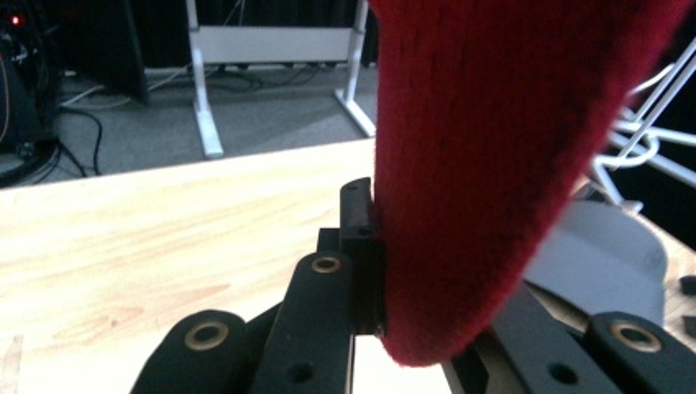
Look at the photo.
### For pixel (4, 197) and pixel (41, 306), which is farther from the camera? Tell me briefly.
Pixel (4, 197) is further away.

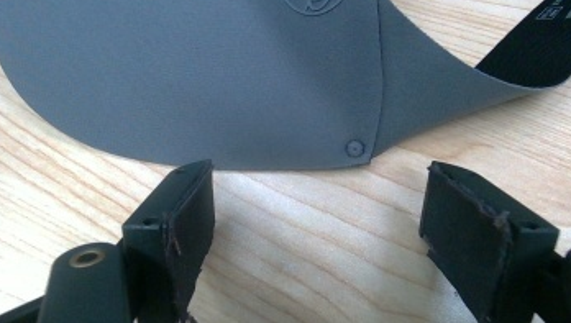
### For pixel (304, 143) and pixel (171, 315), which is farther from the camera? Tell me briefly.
Pixel (304, 143) is further away.

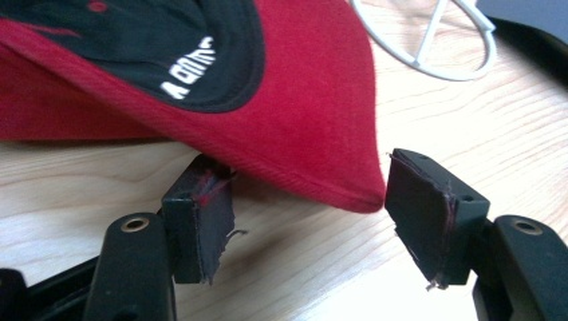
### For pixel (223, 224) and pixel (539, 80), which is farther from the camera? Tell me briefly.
Pixel (539, 80) is further away.

